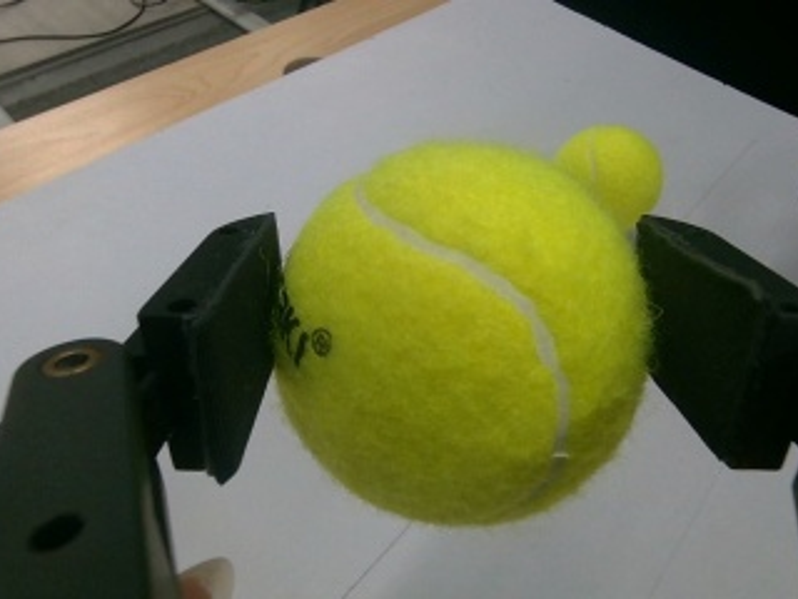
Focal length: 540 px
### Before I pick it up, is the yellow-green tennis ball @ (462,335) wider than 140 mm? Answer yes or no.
No

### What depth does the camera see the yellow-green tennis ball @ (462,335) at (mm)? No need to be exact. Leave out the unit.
81

